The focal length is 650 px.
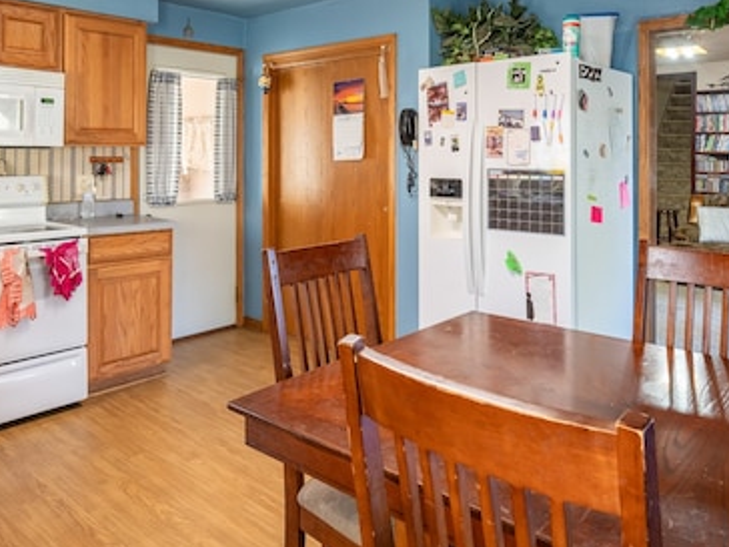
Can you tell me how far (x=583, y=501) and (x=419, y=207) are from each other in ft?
9.54

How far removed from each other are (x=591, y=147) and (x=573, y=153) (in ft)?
0.68

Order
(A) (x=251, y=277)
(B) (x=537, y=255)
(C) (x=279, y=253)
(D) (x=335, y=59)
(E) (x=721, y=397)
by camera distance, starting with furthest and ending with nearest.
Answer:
(A) (x=251, y=277), (D) (x=335, y=59), (B) (x=537, y=255), (C) (x=279, y=253), (E) (x=721, y=397)

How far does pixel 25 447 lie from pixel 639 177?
10.9ft

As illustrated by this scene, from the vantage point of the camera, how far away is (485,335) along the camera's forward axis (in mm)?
1887

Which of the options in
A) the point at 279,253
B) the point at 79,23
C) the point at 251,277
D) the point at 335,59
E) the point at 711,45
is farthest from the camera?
the point at 711,45

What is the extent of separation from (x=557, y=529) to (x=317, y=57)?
3.99m

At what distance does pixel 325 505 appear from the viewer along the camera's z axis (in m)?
1.59

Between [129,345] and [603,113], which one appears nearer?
[603,113]

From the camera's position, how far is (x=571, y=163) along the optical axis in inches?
113

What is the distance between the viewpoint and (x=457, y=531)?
82cm

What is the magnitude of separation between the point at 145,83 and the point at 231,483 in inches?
97.4

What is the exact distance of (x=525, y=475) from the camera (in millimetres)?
697

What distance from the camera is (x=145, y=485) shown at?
107 inches

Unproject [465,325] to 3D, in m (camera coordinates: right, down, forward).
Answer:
(0.31, 0.15, 2.00)

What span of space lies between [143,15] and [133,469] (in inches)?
102

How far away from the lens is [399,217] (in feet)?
12.7

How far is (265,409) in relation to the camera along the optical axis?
54.9 inches

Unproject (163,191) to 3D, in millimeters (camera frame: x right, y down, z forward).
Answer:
(-1378, -571, 4438)

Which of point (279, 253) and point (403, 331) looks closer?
point (279, 253)

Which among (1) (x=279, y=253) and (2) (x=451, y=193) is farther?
(2) (x=451, y=193)

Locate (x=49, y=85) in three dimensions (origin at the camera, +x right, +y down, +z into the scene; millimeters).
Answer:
(-1705, -1023, 3456)

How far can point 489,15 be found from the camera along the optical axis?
3335mm
